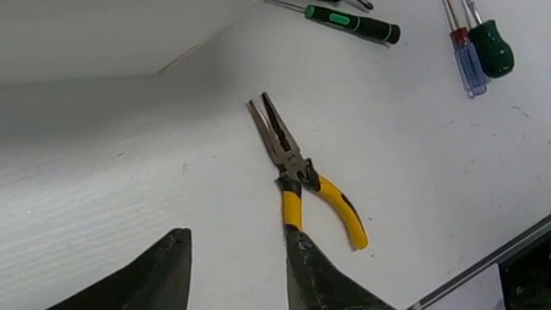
How far forward, along the gripper's axis, is the green-handled screwdriver seen at (382, 32) from the tips of the jaws? Report lengths in centimetres. Roughly is fine. Say it as you would aloud.
Answer: thirty-one centimetres
which way to nudge the arm for the green-handled screwdriver seen at (382, 32), left or right
Answer: right
